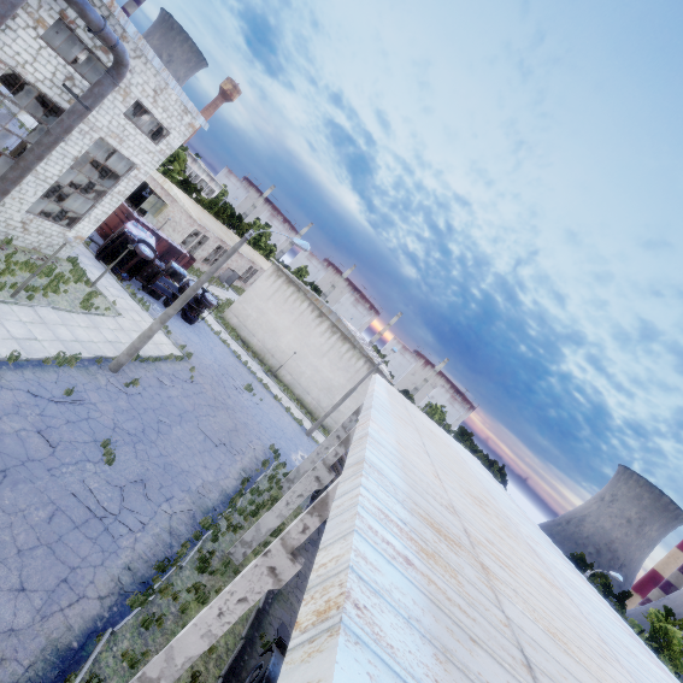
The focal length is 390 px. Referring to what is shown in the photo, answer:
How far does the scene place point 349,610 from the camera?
6.28 feet

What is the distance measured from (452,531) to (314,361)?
3406cm

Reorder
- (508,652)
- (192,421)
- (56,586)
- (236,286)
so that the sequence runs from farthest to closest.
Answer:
(236,286), (192,421), (56,586), (508,652)

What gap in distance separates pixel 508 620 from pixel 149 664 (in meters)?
8.99

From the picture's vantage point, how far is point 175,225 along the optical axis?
136 feet

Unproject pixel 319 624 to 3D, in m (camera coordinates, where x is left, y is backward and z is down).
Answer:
(0.10, -1.88, 1.33)

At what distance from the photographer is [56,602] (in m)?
9.19

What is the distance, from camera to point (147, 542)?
12.3 m

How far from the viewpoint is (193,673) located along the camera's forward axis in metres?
10.3

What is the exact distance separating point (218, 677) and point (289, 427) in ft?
66.3

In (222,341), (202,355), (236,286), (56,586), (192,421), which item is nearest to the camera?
(56,586)

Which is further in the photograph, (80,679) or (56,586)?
(56,586)

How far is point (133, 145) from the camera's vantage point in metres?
19.7

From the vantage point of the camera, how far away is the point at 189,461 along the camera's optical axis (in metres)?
17.2

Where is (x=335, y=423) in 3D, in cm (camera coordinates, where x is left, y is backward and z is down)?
(53, -3800, 791)

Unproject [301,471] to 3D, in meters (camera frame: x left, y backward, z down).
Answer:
(2.15, -21.56, 7.10)

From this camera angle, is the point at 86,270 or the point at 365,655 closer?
the point at 365,655

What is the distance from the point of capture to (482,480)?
12731 mm

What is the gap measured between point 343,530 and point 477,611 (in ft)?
4.26

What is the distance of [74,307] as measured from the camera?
19.3 meters

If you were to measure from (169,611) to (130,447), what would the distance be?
6033 millimetres

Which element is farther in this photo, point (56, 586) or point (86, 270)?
point (86, 270)

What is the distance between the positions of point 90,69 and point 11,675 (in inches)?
1102
